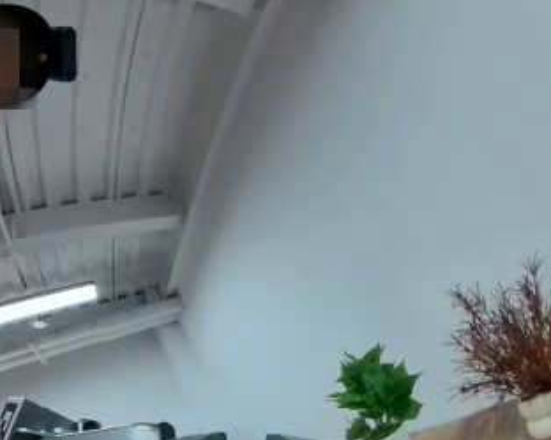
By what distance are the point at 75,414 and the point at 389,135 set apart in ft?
11.932

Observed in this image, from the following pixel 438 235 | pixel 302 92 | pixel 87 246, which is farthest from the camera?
pixel 87 246

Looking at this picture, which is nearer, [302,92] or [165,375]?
[302,92]

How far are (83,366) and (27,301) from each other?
1.514 metres

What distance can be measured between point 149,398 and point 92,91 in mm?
3099

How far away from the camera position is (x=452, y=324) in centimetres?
91.1

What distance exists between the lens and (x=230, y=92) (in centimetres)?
168.2

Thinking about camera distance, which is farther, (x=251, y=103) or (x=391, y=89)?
(x=251, y=103)

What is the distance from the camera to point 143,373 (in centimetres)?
259.1

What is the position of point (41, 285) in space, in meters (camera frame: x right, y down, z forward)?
(-2.326, 0.499, 2.025)

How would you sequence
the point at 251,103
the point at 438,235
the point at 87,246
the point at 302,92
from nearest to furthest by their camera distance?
the point at 438,235 < the point at 302,92 < the point at 251,103 < the point at 87,246

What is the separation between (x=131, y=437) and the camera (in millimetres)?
106

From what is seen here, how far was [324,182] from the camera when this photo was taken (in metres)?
1.362

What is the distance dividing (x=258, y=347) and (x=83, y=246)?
1867 mm

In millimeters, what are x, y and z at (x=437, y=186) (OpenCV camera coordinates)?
(597, -149, 971)

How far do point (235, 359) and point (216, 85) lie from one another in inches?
82.75

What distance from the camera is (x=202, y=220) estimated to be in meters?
2.224

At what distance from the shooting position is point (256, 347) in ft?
5.973

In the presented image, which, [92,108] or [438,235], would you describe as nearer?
[438,235]

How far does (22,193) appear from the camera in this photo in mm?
1528

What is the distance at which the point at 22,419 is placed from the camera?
0.111m

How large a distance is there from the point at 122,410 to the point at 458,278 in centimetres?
332.5

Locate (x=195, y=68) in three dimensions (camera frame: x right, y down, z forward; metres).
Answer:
(-0.526, -1.101, 1.840)
